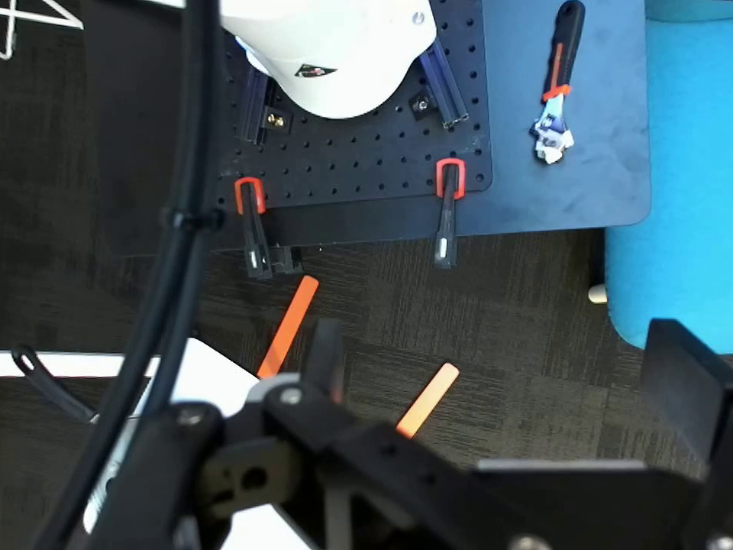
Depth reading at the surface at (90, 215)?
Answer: From the viewpoint of this photo, the surface at (90, 215) is 5.8 ft away.
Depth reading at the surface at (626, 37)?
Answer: The camera depth at the surface at (626, 37) is 1.6 ft.
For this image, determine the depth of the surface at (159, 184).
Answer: The photo places the surface at (159, 184) at a depth of 2.1 ft.
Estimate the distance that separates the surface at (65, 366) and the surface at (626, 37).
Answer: The real-world distance between the surface at (65, 366) and the surface at (626, 37) is approximately 4.5 ft.
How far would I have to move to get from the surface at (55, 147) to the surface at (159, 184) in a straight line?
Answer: Taking depth into account, the surface at (55, 147) and the surface at (159, 184) are 4.6 ft apart.
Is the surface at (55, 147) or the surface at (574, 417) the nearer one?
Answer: When the surface at (55, 147) and the surface at (574, 417) are compared by distance to the camera, the closer is the surface at (574, 417).
